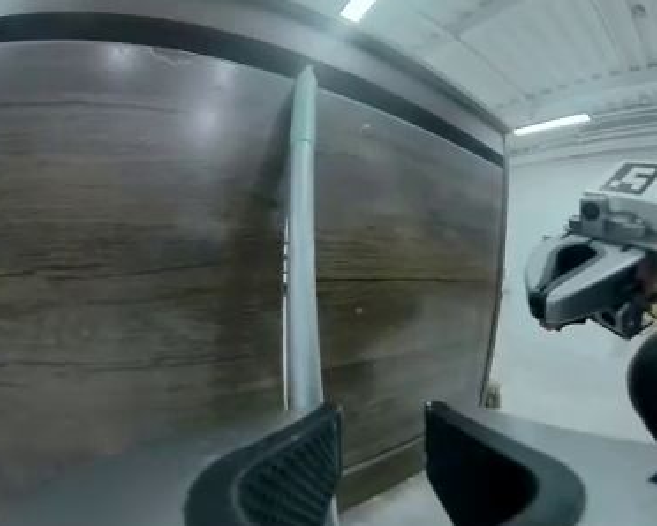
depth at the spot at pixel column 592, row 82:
193.3 centimetres
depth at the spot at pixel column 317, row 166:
28.2 centimetres
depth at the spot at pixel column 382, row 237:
31.9 centimetres
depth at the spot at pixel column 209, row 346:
24.4 centimetres
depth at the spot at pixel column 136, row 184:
21.1 centimetres
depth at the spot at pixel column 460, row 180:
37.2 centimetres
